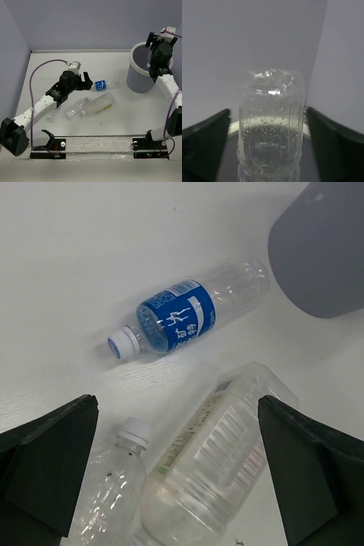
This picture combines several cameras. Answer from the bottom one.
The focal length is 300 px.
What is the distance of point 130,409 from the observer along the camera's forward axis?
324 millimetres

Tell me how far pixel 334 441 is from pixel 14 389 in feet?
0.94

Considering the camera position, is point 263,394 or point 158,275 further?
point 158,275

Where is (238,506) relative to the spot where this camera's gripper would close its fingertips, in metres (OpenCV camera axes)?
(0.054, 0.113, 0.119)

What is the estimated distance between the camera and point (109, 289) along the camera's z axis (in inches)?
13.46

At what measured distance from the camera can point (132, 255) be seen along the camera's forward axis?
362 millimetres

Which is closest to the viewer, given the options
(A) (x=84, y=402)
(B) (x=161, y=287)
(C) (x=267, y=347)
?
(A) (x=84, y=402)

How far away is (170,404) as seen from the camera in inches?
13.51

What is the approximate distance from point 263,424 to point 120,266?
279 mm

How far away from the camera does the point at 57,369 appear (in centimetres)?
30.3

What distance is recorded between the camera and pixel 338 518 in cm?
7.1

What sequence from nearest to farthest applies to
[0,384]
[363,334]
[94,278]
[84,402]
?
[84,402] → [0,384] → [94,278] → [363,334]

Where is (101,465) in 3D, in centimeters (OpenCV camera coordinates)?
(-8.2, 10.3, 30.1)

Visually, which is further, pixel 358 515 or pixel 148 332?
pixel 148 332

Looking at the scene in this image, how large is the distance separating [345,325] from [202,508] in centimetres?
39.8

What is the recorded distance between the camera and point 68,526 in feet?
0.38

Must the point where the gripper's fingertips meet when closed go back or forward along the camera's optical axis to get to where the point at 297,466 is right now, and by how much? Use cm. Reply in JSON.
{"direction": "back", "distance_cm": 5.2}

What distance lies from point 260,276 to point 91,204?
0.22 meters

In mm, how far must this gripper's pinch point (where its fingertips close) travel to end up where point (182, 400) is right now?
202

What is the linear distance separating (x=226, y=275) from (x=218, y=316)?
0.06m

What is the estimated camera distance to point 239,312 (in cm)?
41.0

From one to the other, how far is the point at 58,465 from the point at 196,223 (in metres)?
0.39

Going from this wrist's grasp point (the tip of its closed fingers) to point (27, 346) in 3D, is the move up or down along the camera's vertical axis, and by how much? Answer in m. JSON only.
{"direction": "up", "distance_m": 0.036}

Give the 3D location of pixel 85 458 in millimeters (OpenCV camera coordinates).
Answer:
(-44, 44, 137)

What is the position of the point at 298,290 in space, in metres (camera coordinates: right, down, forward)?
(0.171, -0.108, 0.431)

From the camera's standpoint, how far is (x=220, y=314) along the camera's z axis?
0.38 metres

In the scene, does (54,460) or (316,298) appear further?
(316,298)
